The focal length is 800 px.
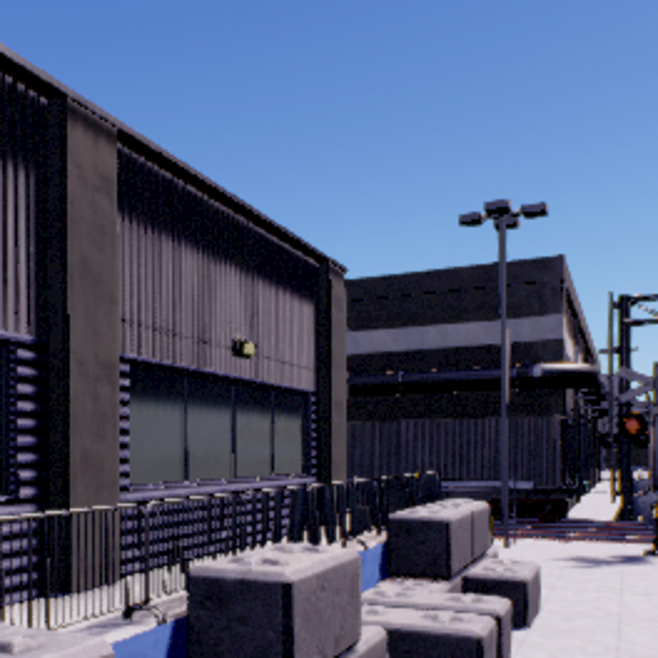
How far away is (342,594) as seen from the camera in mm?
7476

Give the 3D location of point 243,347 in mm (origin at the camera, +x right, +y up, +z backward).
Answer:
(-1308, -321, -11775)

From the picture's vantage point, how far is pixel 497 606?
1020 centimetres

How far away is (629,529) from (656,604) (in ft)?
48.7

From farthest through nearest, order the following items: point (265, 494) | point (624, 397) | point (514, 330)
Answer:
point (514, 330) → point (624, 397) → point (265, 494)

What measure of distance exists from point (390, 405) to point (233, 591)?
102 ft

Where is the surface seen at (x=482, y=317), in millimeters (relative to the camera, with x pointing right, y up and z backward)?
(6389, 210, -36653)

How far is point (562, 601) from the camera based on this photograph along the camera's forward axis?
15169 millimetres

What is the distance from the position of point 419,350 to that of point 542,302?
17.6 ft

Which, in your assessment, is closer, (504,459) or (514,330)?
(504,459)

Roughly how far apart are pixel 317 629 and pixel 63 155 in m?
5.22

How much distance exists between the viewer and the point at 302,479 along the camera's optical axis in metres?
14.1

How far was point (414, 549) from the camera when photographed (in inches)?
489

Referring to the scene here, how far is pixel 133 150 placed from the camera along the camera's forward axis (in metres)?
9.60

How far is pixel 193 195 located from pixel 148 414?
3158 mm

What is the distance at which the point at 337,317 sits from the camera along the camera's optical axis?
15846mm

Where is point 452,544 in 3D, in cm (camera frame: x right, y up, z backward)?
(186, -339, -1244)

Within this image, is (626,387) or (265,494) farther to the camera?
(626,387)

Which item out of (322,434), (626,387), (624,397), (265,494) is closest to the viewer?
(265,494)

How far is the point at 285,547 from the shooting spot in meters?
7.82

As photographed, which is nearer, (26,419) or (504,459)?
(26,419)

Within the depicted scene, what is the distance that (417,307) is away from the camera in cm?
3767

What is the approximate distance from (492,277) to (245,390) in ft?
83.9
